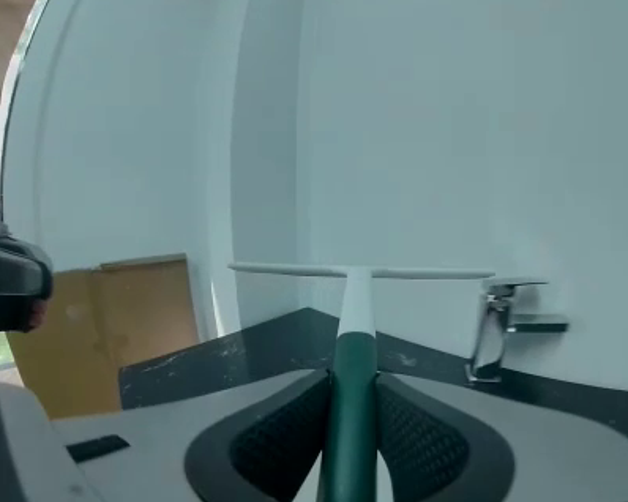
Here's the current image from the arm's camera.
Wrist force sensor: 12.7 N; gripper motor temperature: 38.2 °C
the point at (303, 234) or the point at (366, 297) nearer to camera the point at (366, 297)
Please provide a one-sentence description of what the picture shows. A gripper holds a T-shaped tool with a green handle and a white head in front of a pale wall, with a dark counter, a chrome faucet and a brown cardboard-like panel nearby.
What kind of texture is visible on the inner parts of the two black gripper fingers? A bumpy, grid-like texture
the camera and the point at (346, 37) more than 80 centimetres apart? no
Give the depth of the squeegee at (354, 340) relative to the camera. 11.3 centimetres
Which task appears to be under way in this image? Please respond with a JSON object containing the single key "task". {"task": "wiping a surface with a squeegee"}
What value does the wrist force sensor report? The wrist force sensor reports 12.7 N.
